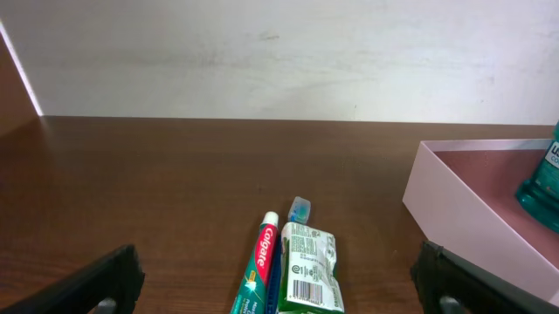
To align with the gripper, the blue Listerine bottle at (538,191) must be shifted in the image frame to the left.
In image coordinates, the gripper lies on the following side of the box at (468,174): left.
